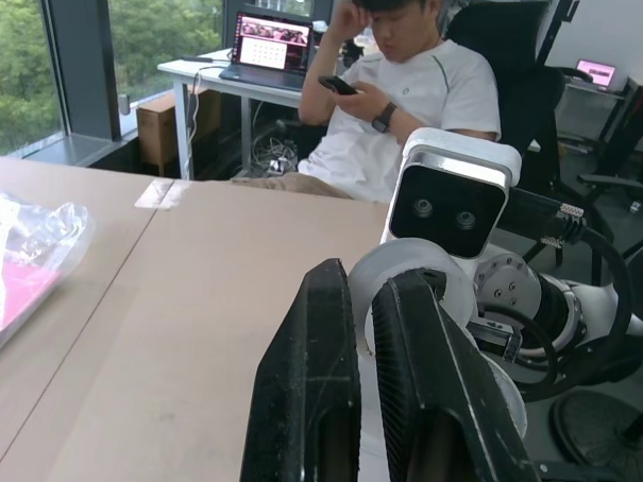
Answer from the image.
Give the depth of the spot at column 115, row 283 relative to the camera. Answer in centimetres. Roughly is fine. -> 43
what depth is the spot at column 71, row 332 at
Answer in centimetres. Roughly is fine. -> 37
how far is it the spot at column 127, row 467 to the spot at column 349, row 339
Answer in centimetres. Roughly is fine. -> 29
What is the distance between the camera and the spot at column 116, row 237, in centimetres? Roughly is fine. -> 50
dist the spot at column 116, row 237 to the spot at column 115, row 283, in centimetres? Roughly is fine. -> 9
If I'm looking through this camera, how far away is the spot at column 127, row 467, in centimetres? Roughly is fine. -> 28
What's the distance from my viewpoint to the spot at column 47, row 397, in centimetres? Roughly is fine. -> 31
